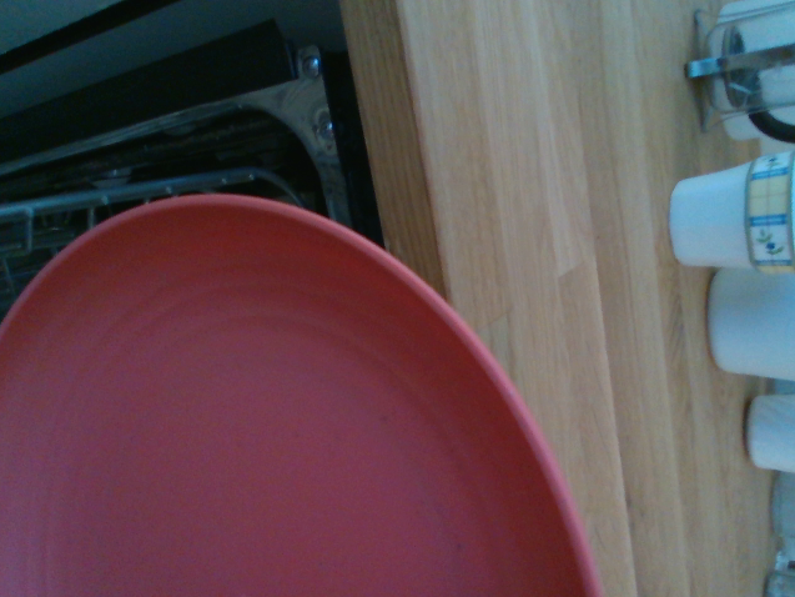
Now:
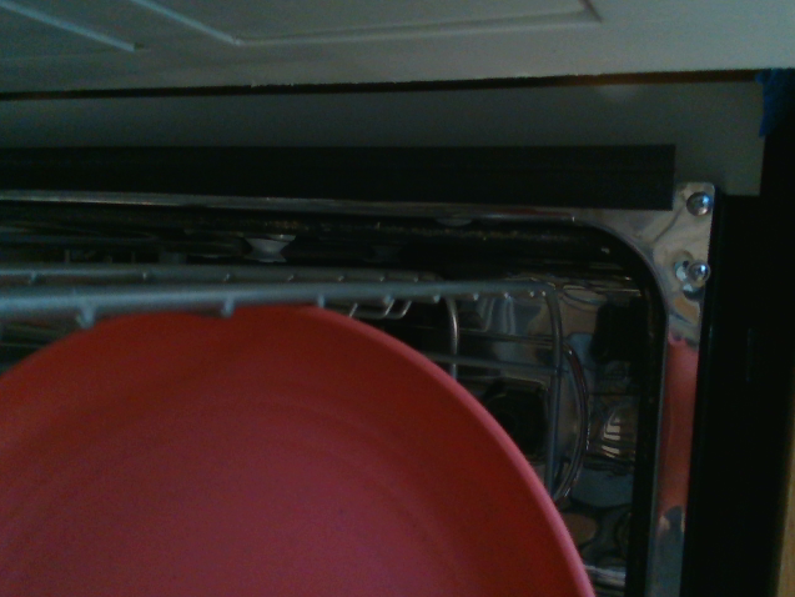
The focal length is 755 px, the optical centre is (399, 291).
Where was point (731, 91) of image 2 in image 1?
out of view
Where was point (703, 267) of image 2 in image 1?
[330, 125]
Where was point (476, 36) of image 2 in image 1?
out of view
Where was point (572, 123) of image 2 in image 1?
[204, 21]
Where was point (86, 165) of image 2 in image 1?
out of view
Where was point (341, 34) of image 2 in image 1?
out of view
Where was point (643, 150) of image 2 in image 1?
[241, 33]
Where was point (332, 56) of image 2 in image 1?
out of view
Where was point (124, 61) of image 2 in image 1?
out of view
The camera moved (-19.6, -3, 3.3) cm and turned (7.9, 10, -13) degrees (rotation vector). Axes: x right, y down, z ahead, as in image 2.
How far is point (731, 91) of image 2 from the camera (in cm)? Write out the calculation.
Same point in image 1: out of view, so can't triangulate
Depth ≈ 28.8 cm
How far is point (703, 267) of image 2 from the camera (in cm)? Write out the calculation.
Same point in image 1: (330, 125)
Lens distortion: small
Without the rotation = (330, 125) rotated by (-7.9, -10, 13) degrees = (226, 202)
Shift in x = 226 − 703 = -477 px
Pixels from centre = 226 − 399 = -173 px
Depth = (focal length × move right − pixels from centre × move ahead) / shift = (755 × (-19.6) − (-173) × 3.3) / (-477) = (-14798 − (-570.9)) / (-477) = -14227.1 / (-477) = 29.8 cm
